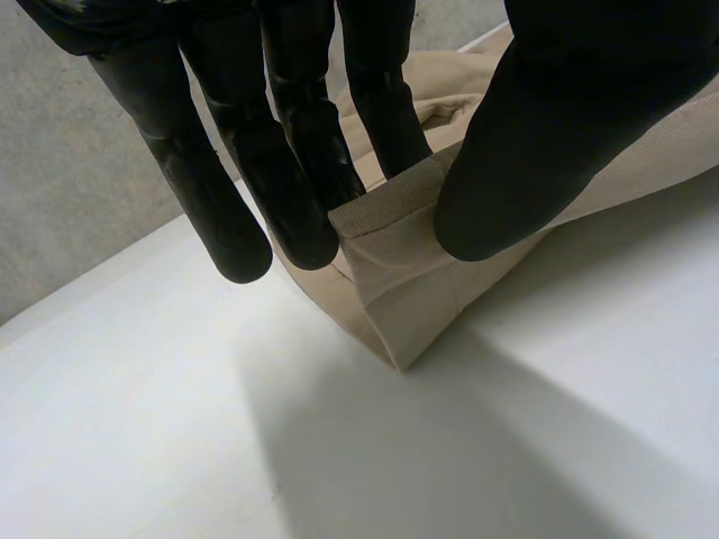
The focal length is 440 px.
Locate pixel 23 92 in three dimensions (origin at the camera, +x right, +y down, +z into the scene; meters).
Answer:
(-0.412, -0.221, 0.533)

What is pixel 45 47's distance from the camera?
1.737ft

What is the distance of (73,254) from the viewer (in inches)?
24.00

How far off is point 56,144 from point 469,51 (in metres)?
0.612

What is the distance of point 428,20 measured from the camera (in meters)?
0.705

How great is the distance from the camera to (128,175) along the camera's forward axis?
1.990 ft

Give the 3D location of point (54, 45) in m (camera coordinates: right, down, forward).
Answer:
(-0.373, -0.278, 0.533)

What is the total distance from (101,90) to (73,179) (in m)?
0.122

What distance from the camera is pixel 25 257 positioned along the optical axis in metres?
0.588

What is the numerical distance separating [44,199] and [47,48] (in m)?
0.185

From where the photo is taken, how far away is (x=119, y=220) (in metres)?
0.619

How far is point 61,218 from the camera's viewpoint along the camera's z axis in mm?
590

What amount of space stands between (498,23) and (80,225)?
74.0 cm

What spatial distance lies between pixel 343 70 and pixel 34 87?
0.406 meters

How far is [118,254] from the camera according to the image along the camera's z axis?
61.7 centimetres

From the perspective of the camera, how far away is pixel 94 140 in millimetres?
578

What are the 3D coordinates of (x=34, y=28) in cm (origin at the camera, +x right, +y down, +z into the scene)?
(-38.8, -29.1, 52.0)

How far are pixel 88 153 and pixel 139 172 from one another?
0.065 m
